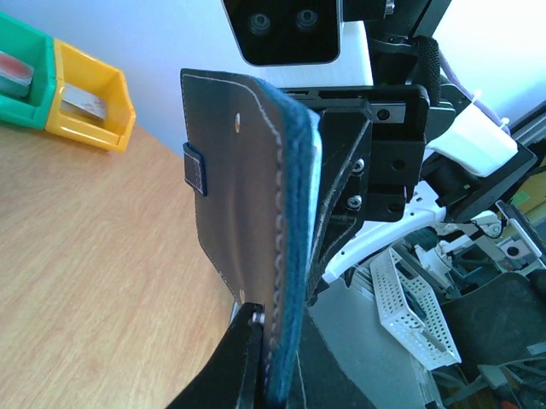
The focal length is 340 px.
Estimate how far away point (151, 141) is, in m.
0.683
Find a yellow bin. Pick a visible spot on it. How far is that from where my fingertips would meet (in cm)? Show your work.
Where the fingertips would meet: at (272, 320), depth ≈ 9.5 cm
Yellow bin: at (80, 70), depth ≈ 58.7 cm
Ahead = object depth - fingertip depth = 58.7 - 9.5 = 49.2 cm
Right of the fingertips ≈ -33.7 cm
Down from the fingertips ≈ -26.8 cm
Total distance = √(ahead² + right² + down²) = √(49.2² + (-33.7)² + (-26.8)²) = 65.4 cm
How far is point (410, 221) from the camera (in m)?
0.449
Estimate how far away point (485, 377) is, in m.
1.458
